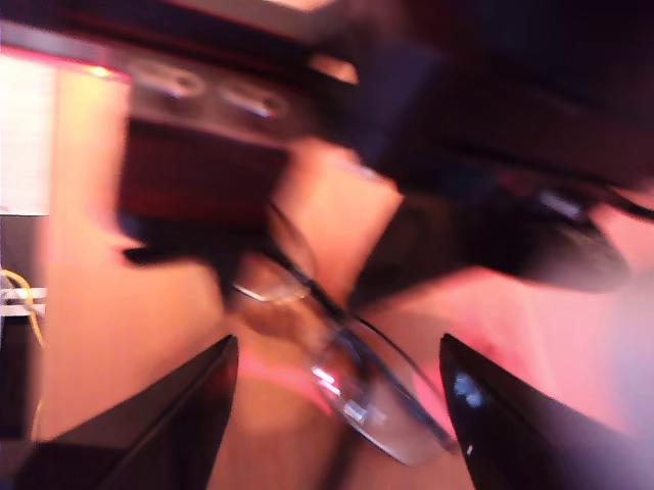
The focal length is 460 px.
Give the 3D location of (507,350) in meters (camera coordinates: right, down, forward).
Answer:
(0.068, 0.040, 0.181)

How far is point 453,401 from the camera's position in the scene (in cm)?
12.0

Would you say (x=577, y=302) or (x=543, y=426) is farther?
(x=577, y=302)

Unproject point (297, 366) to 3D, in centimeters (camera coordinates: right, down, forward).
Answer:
(-1.2, 4.0, 15.5)

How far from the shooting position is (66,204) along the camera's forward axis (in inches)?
5.86

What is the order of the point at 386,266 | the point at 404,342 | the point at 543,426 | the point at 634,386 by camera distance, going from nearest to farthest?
the point at 543,426 < the point at 386,266 < the point at 404,342 < the point at 634,386

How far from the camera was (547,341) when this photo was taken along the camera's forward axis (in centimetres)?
18.8

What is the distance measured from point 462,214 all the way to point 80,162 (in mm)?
125

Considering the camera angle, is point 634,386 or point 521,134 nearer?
point 521,134

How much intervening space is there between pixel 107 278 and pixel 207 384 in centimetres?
6.3

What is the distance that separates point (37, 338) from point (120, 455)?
83 mm

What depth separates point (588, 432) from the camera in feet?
0.26

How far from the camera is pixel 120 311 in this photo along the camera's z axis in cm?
14.4

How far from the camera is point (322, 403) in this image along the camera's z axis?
0.504 ft

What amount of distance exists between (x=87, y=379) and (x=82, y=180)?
0.210 feet

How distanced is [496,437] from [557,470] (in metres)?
0.02

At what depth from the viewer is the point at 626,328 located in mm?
203

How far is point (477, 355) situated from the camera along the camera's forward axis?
0.370 ft

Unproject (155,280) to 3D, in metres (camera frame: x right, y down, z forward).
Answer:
(-0.058, 0.011, 0.150)

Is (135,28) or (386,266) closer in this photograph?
(135,28)

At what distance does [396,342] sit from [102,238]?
0.348ft

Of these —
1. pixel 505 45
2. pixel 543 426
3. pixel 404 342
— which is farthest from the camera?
pixel 404 342

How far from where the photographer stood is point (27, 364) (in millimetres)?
132
